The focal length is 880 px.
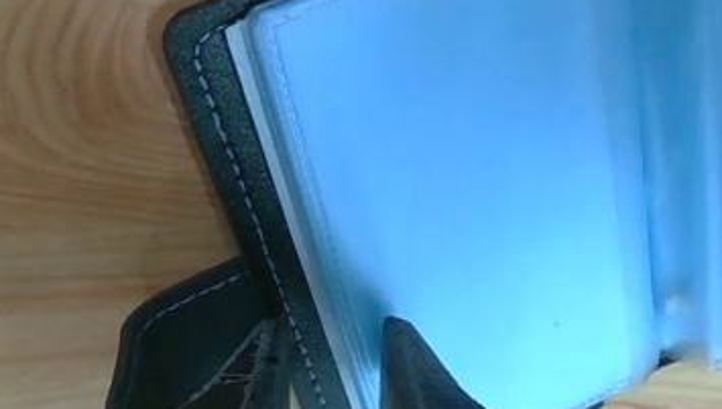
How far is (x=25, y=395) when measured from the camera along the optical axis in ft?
0.459

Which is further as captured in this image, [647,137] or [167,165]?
[647,137]

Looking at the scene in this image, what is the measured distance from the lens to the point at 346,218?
139mm

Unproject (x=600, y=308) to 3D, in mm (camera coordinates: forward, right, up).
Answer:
(165, 45, -19)

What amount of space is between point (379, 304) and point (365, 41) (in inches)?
1.72

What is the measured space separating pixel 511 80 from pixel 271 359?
5.8 cm

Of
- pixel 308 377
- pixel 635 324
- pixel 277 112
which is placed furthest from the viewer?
pixel 635 324

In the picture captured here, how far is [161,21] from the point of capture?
0.414 feet

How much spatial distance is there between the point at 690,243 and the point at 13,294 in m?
0.119

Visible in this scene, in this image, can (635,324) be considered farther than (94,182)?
Yes

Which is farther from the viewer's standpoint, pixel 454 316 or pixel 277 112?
pixel 454 316

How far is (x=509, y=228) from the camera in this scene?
0.150 metres

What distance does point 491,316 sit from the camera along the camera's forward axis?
156 mm

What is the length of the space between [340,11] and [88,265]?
0.055m

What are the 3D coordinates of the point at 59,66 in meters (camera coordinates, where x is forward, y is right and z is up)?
(0.124, -0.043, 0.019)

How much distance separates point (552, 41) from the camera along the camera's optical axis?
14.1 cm

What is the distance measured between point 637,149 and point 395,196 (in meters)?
0.046

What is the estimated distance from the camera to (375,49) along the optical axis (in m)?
0.131

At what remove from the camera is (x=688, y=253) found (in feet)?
0.542

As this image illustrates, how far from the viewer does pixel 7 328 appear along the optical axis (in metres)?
0.135

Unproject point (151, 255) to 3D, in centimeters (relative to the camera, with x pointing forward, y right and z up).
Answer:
(13.9, -3.3, -0.8)

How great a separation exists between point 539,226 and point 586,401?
0.142 ft

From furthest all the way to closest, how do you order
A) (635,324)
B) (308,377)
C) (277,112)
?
(635,324)
(308,377)
(277,112)
